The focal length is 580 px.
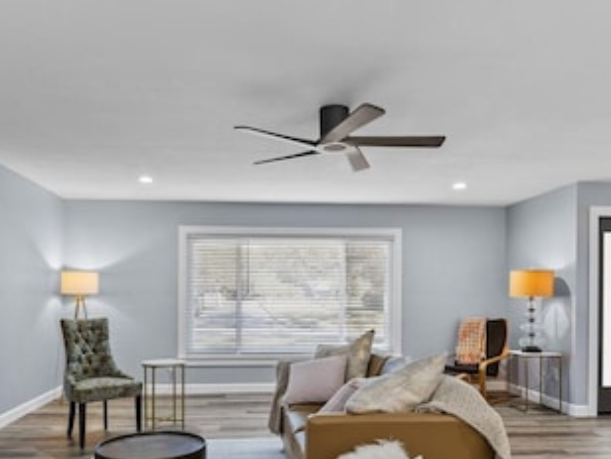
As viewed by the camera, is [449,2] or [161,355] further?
[161,355]

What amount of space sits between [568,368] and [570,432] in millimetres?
1082

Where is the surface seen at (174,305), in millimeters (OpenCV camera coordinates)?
(-1699, 1012, 7420)

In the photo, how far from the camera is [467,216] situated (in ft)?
26.2

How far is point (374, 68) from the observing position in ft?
10.5

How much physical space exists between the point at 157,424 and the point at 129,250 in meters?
2.66

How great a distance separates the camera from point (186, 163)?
17.7 feet

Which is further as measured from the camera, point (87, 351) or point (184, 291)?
point (184, 291)

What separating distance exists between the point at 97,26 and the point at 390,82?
156 centimetres

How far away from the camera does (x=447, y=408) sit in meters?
2.65

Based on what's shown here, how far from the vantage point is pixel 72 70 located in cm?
325

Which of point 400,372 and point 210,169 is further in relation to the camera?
point 210,169

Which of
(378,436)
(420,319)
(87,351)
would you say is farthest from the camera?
(420,319)

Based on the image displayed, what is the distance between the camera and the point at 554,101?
377 centimetres

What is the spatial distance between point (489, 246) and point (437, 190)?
5.28 ft

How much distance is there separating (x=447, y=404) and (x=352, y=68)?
1.80 m

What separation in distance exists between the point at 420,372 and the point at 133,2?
6.91ft

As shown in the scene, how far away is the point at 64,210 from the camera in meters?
7.36

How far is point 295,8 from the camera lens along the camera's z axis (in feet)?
8.46

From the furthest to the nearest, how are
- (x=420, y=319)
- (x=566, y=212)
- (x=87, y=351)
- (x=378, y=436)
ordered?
(x=420, y=319), (x=566, y=212), (x=87, y=351), (x=378, y=436)

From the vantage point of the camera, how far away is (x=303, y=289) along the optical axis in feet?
25.0

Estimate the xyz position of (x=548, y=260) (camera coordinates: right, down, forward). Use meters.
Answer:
(2.82, 0.39, 6.78)

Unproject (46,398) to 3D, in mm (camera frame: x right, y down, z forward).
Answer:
(-2983, 1956, 6408)
